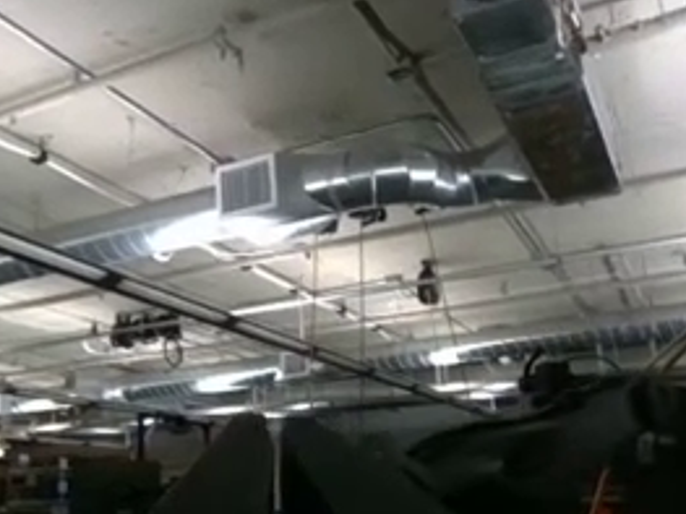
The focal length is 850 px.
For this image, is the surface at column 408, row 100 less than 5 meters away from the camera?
Yes
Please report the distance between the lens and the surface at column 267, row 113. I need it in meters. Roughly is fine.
3.77 meters
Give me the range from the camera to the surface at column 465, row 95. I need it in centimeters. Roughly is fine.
376 centimeters
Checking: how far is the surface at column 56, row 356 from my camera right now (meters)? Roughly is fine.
5.27 meters
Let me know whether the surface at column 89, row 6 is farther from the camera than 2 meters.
Yes
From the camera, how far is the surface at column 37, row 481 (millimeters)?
4780 millimeters
